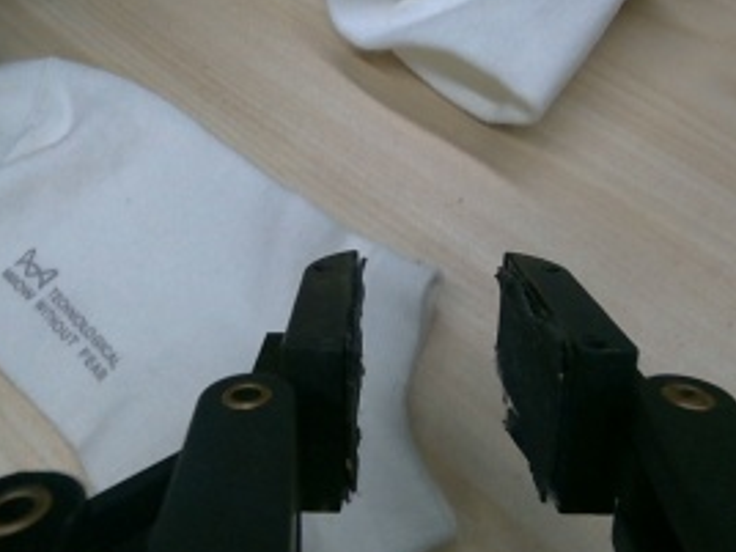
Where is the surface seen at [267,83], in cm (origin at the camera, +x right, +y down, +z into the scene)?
(-3.0, -5.8, 18.0)

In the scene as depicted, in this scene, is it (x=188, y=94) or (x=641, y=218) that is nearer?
(x=641, y=218)

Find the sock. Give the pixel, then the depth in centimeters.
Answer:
(113,276), 15.7 centimeters

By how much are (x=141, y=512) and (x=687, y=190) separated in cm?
15.1

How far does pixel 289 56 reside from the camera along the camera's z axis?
184 millimetres

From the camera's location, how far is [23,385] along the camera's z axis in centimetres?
14.6

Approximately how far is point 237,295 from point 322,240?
26 mm

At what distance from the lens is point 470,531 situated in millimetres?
127

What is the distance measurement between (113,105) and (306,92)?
0.06 meters

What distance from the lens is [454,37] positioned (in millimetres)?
154

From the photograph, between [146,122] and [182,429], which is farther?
[146,122]

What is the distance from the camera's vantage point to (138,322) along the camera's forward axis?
15.1 centimetres

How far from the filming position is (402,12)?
0.557 feet

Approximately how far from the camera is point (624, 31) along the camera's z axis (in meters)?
0.18

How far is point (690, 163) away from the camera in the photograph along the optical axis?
0.525ft

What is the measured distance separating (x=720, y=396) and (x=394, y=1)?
143mm

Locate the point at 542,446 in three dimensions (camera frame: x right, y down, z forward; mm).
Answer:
(23, 22, 78)
